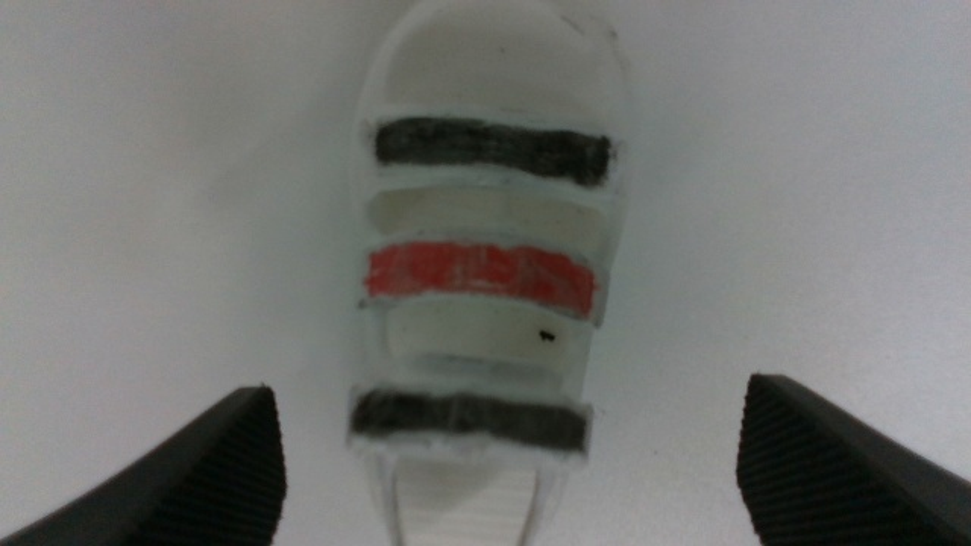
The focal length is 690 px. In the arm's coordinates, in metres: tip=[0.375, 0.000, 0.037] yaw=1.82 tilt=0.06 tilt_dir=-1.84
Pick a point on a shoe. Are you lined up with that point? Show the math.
Shoe: pixel (486, 273)
Where the gripper would land: (524, 454)
Gap right in the picture ≈ -0.008 m
Gap up in the picture ≈ 0.031 m
Picture right, in the arm's axes = (cos(yaw), sin(yaw)) = (cos(1.82), sin(1.82)) = (-0.247, 0.969)
Picture up, in the arm's axes = (-sin(yaw), cos(yaw)) = (-0.969, -0.247)
Move = gap right × picture right + gap up × picture up = -0.008 × (-0.247, 0.969) + 0.031 × (-0.969, -0.247) = (-0.028, -0.015) m
New position = tip + move = (0.375, 0.000) + (-0.028, -0.015) = (0.347, -0.015) m
Distance to move = √((-0.028)² + (-0.015)²) = 0.032 m
Lined up (within 0.02 m)? 0.032 ≥ 0.02, so no
